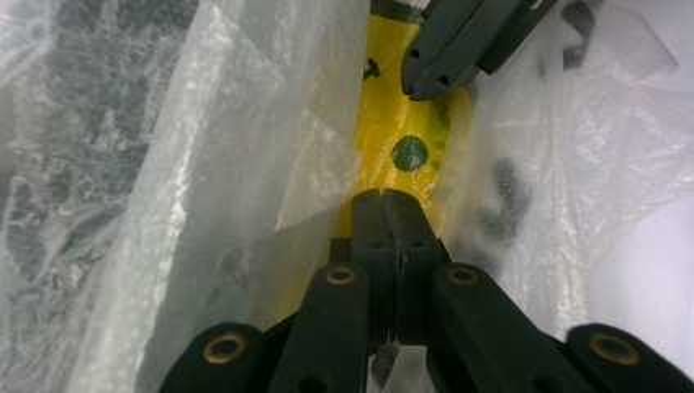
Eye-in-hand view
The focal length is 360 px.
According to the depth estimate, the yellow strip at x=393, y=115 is 13.0 centimeters from the camera.
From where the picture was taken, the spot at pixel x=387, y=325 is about 8.1 centimeters away.
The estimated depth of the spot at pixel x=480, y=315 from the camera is 6.1 centimeters.
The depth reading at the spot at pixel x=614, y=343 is 5.6 centimeters.
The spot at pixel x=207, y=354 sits 5.6 centimeters from the camera.
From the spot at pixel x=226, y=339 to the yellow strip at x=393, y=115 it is 9.7 centimeters.
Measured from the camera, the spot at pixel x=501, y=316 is 6.1 centimeters away.
